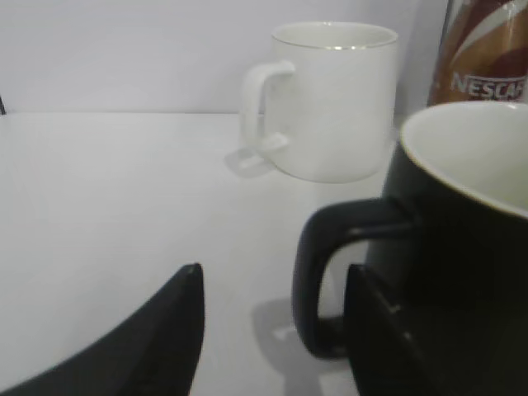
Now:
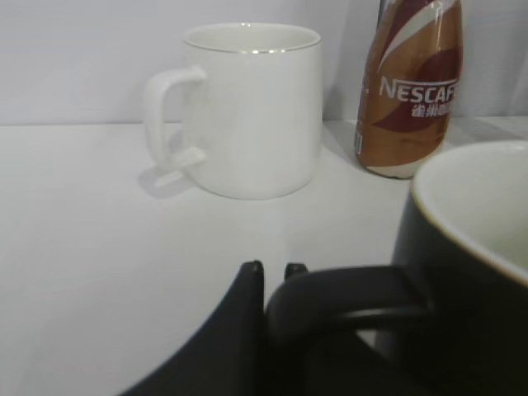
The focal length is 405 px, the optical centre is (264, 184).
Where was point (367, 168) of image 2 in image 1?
hidden
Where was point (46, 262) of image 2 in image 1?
[160, 223]
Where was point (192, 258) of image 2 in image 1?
[280, 227]
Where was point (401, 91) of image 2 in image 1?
[472, 86]
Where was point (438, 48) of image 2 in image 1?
[509, 46]
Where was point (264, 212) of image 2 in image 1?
[339, 193]
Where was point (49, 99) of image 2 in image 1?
[142, 91]
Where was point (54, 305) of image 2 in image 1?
[173, 256]
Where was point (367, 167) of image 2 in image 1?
hidden
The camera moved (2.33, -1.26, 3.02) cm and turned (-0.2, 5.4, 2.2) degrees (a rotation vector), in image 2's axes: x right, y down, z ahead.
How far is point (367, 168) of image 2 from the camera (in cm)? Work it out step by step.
Match in image 1: hidden, so can't triangulate
Depth ≈ 27.5 cm
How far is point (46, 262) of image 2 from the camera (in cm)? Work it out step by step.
Match in image 1: (160, 223)
Lens distortion: small
With the camera's turn undone = (160, 223) rotated by (0.2, -5.4, -2.2) degrees = (120, 228)
Parallax in x = 120 − 46 = 74 px
Pixels from centre = 120 − 264 = -144 px
Depth = (focal length × move right − pixels from centre × move ahead) ÷ parallax = (405 × 2.33 − (-144) × 3.02) ÷ 74 = (943.65 − (-434.88)) ÷ 74 = 1378.53 ÷ 74 = 18.6 cm
